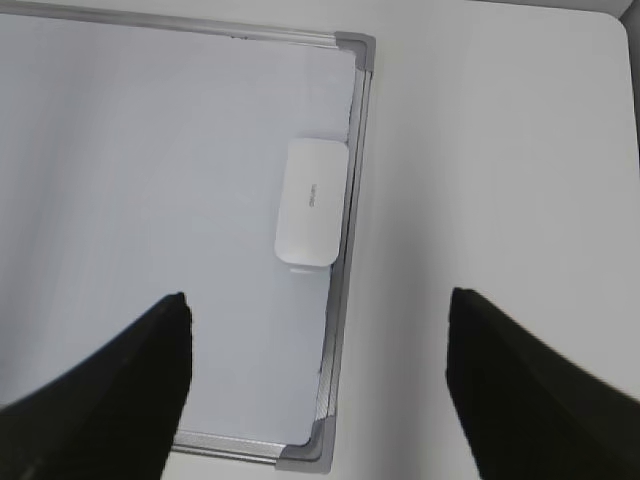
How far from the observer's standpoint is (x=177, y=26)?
1.844 feet

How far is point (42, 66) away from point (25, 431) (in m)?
0.596

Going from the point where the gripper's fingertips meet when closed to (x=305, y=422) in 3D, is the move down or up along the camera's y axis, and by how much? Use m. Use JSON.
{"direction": "down", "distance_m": 0.152}

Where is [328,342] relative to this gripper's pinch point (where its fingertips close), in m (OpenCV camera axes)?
(0.007, 0.087, 0.335)

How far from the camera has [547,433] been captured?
0.245 ft

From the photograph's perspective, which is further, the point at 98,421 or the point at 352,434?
the point at 352,434

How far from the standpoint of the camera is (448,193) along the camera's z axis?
0.506 m

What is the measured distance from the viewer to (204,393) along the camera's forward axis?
17.69 inches

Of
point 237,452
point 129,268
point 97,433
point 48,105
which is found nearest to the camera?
point 97,433

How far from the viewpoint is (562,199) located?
50.2 cm

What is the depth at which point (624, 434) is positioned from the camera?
0.214 ft

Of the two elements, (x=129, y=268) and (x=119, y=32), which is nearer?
(x=129, y=268)

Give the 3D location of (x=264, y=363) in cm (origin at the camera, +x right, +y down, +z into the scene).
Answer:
(-5.3, 13.1, 45.5)

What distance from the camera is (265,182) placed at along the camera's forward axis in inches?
20.05

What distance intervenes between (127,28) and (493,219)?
1.506 ft

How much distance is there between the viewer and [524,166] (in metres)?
0.514

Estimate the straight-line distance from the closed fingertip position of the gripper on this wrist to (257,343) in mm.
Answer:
356

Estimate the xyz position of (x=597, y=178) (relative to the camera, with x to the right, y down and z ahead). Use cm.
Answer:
(28.3, -4.4, 50.8)

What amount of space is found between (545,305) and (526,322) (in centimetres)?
2.5

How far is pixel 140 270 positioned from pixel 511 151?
1.307 feet

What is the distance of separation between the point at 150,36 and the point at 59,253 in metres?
0.262

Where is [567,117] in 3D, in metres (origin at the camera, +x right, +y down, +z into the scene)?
(0.262, -0.112, 0.529)

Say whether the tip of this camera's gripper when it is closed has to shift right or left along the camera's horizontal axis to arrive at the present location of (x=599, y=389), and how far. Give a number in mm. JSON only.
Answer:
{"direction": "right", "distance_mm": 45}

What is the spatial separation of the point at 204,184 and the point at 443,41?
1.023 feet

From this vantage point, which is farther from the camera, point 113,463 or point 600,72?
point 600,72

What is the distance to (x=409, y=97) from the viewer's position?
0.540m

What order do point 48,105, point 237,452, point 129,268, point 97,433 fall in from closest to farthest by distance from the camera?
point 97,433
point 237,452
point 129,268
point 48,105
